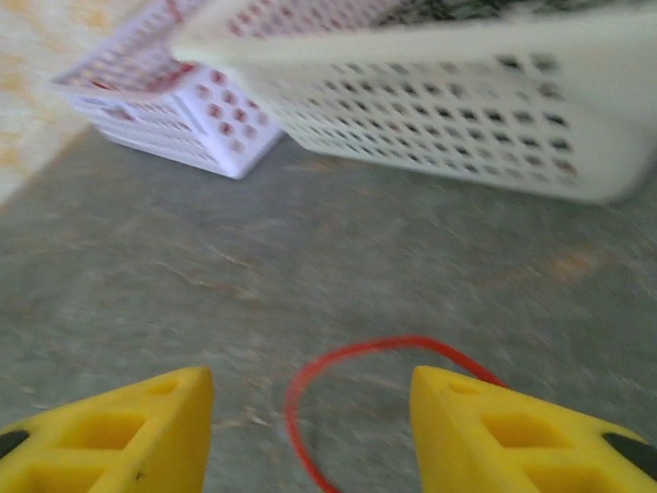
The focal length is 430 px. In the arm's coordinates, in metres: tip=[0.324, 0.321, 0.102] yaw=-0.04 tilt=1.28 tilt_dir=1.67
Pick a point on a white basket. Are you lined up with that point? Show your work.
White basket: pixel (539, 106)
Where the gripper would land if lowered straight down: (411, 486)
Offset right in the picture ≈ 0.078 m
Offset up in the picture ≈ 0.086 m
Picture right, in the arm's axes = (cos(yaw), sin(yaw)) = (cos(-0.04), sin(-0.04)) = (0.999, -0.040)
Picture up, in the arm's axes = (-sin(yaw), cos(yaw)) = (0.040, 0.999)
Move = offset right · picture right + offset up · picture up = 0.078 · (0.999, -0.040) + 0.086 · (0.040, 0.999) = (0.081, 0.083) m
Goal = tip + move = (0.324, 0.321) + (0.081, 0.083) = (0.405, 0.404) m
Length of the move = √(0.081² + 0.083²) = 0.116 m
Lined up (within 0.02 m)? 0.116 ≥ 0.02, so no
